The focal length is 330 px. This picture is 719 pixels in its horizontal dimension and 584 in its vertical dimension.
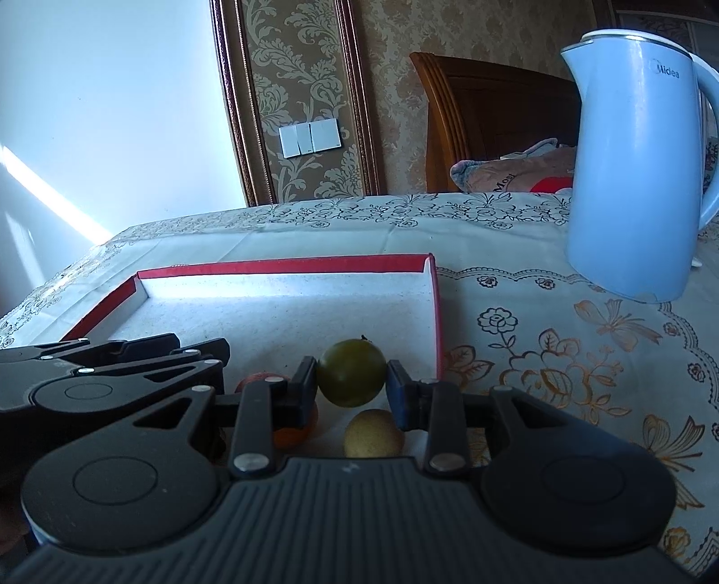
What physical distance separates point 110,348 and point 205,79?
855 millimetres

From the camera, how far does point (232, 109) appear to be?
74.9 cm

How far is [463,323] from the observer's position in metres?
0.233

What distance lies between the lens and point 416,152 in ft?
3.664

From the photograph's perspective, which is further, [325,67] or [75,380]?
[325,67]

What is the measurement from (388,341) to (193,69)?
0.903 metres

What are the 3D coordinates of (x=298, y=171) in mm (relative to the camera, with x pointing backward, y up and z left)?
(-908, 321, 142)

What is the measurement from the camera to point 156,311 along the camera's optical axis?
0.309m

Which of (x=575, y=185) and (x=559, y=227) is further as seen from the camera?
(x=559, y=227)

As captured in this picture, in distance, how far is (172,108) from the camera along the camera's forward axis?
0.726 m

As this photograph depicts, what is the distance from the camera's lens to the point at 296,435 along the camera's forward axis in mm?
152

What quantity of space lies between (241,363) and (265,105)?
0.794m

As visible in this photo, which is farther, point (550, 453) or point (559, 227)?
point (559, 227)

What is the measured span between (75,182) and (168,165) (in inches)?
11.70

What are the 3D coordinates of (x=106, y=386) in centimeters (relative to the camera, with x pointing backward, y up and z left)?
(-9.0, -3.5, 8.4)

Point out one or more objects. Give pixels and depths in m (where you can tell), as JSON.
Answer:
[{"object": "blue Midea kettle", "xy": [637, 179]}, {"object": "green round fruit", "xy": [352, 379], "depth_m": 0.129}]

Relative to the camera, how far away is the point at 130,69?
0.628 m

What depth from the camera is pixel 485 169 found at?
94.1 cm
